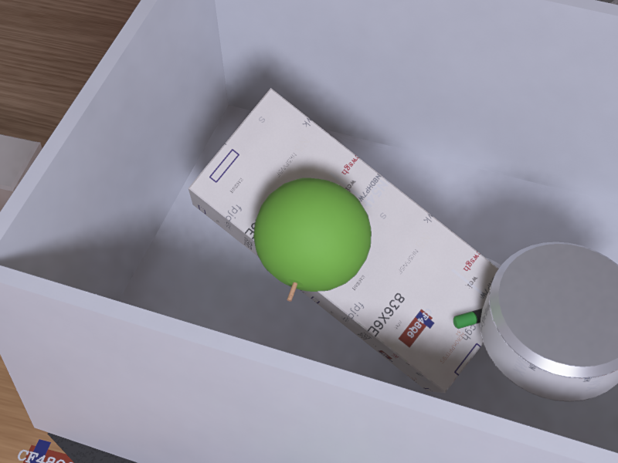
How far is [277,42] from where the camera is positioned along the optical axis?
83.0 cm

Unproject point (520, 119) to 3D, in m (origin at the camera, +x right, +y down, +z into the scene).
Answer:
(0.142, -0.075, 0.802)

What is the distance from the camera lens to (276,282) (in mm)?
802

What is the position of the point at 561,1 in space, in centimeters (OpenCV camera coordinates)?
(15.1, -13.8, 71.5)

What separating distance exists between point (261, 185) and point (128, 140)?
111mm

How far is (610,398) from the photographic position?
740 mm

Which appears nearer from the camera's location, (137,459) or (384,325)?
(384,325)

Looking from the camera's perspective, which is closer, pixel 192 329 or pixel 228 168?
pixel 192 329

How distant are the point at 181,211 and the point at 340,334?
0.499ft

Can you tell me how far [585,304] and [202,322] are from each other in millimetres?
264

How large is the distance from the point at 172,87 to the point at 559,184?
27.8 centimetres

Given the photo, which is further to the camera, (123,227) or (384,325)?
(123,227)

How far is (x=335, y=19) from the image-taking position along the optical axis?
31.18 inches

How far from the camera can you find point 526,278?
64.2 cm

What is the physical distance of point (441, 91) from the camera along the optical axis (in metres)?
0.808

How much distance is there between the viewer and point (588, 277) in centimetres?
64.5

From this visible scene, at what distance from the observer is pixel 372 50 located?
80.2 cm

